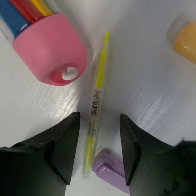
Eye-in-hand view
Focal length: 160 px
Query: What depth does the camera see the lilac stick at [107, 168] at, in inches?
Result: 6.1 in
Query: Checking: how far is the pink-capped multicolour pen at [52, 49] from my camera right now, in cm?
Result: 10.1 cm
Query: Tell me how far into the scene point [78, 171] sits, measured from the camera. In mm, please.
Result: 176 mm
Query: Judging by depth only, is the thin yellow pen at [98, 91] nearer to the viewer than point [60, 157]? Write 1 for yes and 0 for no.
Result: 0
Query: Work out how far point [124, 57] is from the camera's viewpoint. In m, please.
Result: 0.135 m
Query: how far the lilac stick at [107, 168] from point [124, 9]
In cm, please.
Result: 14.1 cm
